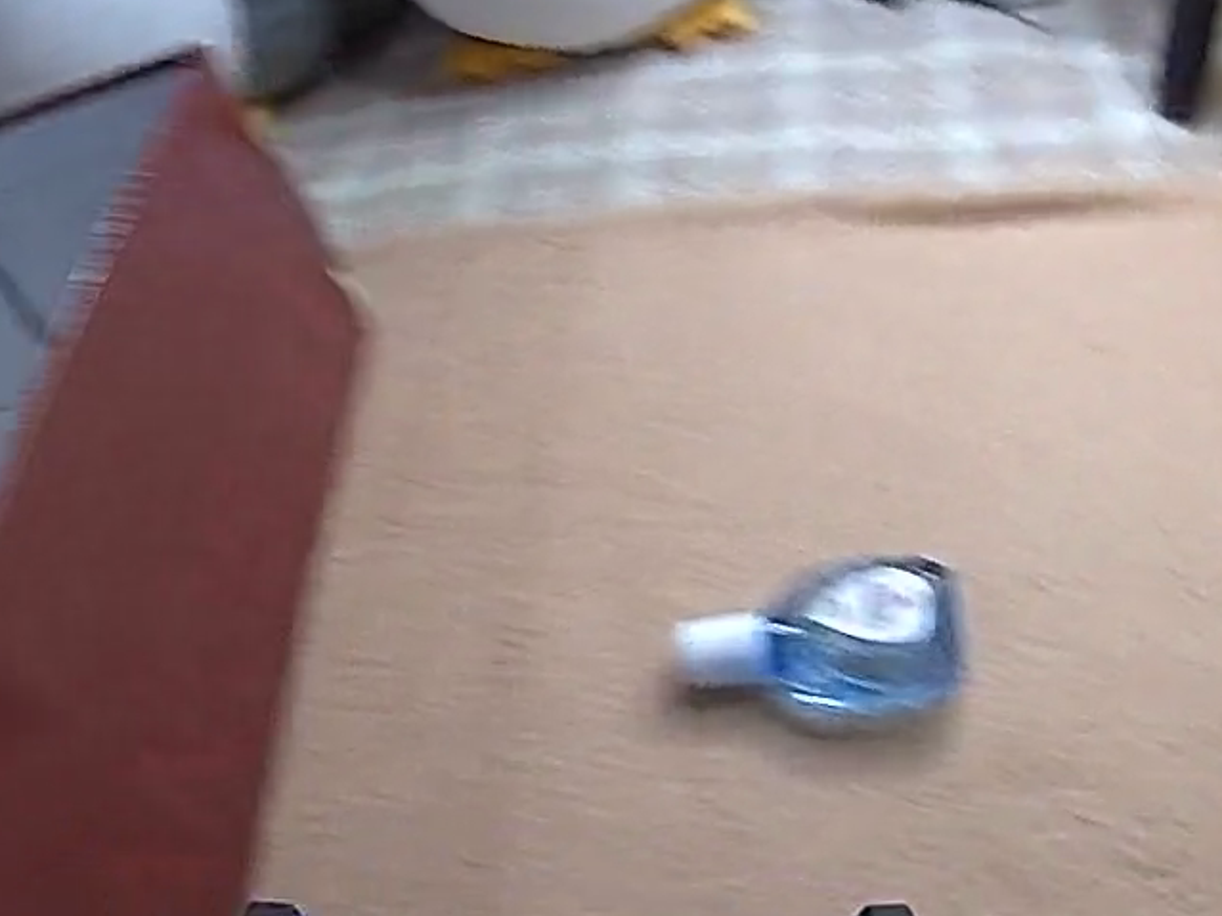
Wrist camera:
Question: Teleop here, how wide is the small blue bottle so I can set the jaws? (Unit: cm)
Answer: 3.2

Question: What's the camera's distance to the box? (Unit: cm)
Answer: 21.1

Question: How far off is the small blue bottle from whoever took this picture? (Unit: cm)
Answer: 22.7

